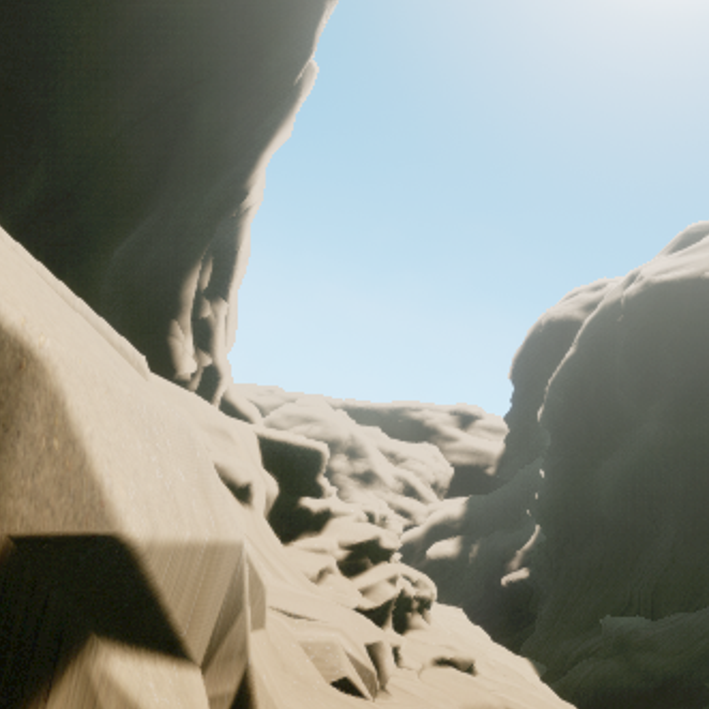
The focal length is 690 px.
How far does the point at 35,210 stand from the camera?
18.5 meters

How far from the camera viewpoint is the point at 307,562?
10148 mm

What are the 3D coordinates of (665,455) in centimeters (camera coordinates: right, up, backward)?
(1870, -605, -3850)

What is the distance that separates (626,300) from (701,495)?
1794 cm

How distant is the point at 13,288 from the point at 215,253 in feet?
90.5

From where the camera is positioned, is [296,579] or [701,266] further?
[701,266]

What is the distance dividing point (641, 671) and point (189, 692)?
28.7 meters

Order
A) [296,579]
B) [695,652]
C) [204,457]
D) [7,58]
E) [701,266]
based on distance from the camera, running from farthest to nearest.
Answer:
[701,266]
[695,652]
[7,58]
[296,579]
[204,457]

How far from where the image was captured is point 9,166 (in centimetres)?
1709

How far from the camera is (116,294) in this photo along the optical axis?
72.7 ft

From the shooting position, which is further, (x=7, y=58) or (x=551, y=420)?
(x=551, y=420)

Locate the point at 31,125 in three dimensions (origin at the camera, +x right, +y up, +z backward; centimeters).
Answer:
(-676, 470, -1698)

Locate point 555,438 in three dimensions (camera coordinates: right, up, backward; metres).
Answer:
(17.55, -7.35, -57.04)

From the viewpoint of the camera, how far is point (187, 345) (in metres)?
26.7

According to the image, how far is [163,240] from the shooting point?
76.2 feet

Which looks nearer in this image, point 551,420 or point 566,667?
point 566,667

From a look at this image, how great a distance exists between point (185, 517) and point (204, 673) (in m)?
0.87

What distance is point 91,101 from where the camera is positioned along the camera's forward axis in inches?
710

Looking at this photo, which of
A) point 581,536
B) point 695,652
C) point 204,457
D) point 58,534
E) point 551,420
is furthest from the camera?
point 551,420

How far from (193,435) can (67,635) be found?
792mm

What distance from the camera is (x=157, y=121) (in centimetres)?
1932

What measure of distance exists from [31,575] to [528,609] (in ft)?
207

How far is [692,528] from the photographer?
1378 inches
